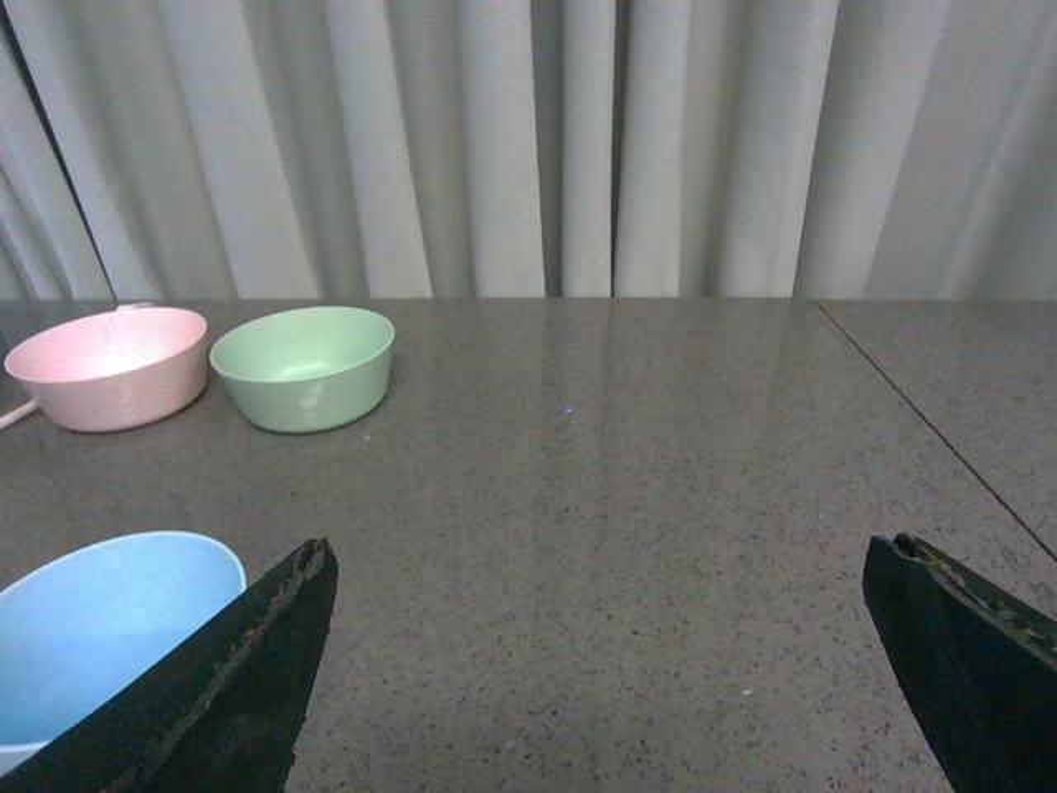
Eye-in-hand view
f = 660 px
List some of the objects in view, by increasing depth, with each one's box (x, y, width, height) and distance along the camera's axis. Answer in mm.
light blue bowl: [0, 532, 246, 243], 205 mm
pink bowl: [5, 307, 201, 126], 478 mm
light green bowl: [210, 307, 185, 126], 486 mm
white curtain: [0, 0, 1057, 299], 589 mm

